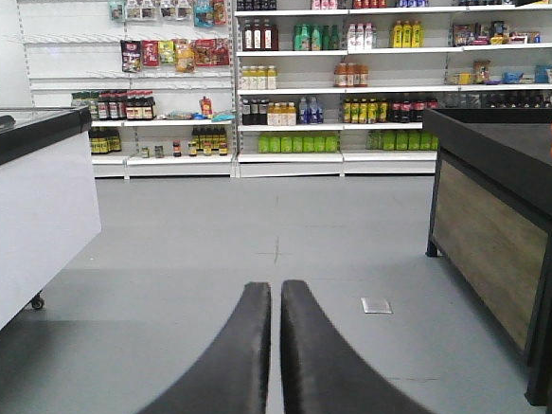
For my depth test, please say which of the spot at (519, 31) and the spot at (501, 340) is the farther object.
the spot at (519, 31)
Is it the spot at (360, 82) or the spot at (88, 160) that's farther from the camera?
the spot at (360, 82)
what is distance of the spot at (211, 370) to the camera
0.08 metres
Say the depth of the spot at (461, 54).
3.93 metres
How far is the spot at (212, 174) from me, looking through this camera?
3.98 metres
